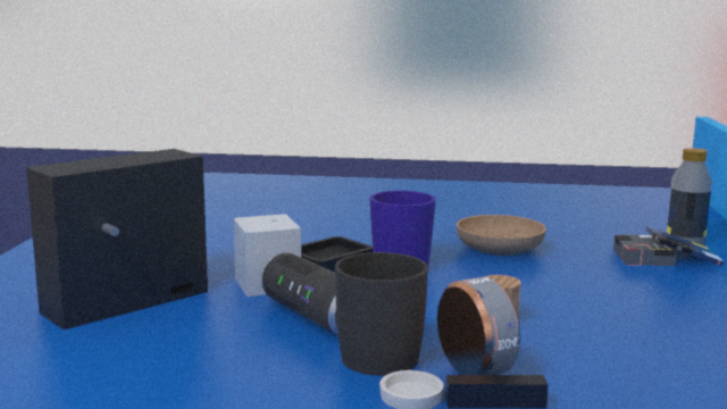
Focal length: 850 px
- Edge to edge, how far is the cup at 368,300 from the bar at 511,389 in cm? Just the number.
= 5.4
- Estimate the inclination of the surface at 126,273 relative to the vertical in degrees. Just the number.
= 0
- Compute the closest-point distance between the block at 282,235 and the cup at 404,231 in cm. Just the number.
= 9.8
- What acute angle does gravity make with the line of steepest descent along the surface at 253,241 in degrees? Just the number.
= 0
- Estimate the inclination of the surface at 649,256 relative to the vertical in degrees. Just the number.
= 0
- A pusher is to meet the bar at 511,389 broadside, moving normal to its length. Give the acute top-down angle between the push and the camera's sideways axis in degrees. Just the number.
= 89
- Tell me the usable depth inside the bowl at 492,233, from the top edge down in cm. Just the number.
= 2.8
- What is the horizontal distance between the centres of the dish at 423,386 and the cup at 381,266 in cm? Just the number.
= 7.7
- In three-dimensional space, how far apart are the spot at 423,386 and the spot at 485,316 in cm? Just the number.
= 8.1
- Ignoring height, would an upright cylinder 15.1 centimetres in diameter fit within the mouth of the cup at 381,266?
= No
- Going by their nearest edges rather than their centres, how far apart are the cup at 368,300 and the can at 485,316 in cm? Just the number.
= 1.0
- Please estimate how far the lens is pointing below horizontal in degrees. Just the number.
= 14
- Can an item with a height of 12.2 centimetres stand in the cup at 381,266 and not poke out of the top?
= No
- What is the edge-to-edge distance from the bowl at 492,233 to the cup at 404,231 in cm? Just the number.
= 6.6
